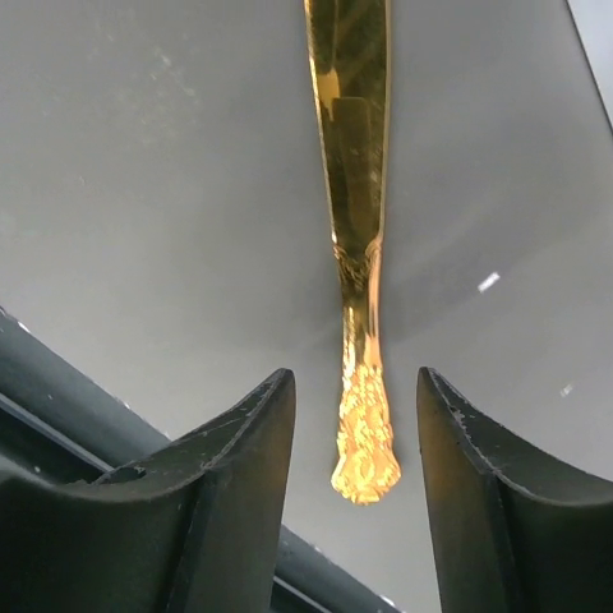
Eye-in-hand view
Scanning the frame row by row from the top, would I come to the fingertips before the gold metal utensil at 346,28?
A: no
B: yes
A
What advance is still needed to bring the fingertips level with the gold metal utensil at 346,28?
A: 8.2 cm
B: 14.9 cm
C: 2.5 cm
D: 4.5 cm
D
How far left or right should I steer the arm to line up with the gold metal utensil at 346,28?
left: 0.1 cm
